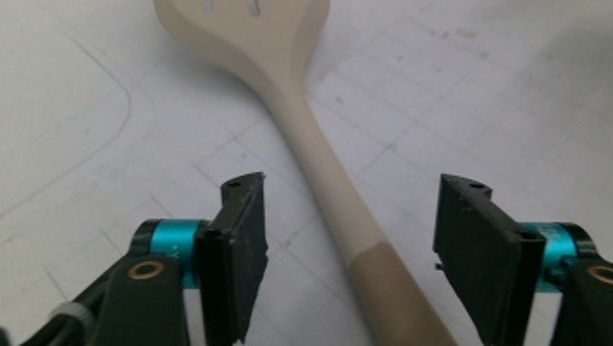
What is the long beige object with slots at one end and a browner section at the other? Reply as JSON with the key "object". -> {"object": "slotted spatula"}
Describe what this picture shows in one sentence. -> A beige slotted spatula with a browner handle end lies on a whitish, marked surface between the two black jaws of a gripper with teal parts.
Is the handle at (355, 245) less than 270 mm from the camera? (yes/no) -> Yes
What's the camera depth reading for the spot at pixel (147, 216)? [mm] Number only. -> 133
